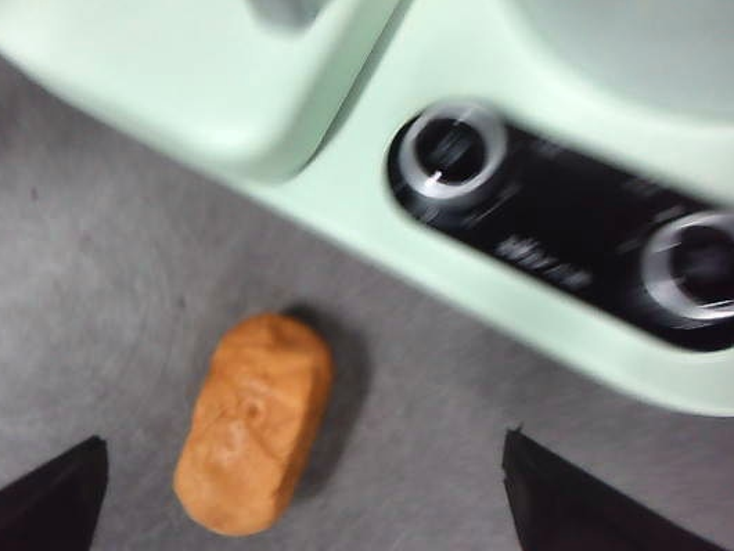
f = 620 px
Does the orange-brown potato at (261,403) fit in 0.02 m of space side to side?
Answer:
nope
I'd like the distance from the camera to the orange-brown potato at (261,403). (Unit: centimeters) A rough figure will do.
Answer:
about 25 cm
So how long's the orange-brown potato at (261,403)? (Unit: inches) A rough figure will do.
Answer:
about 4 in
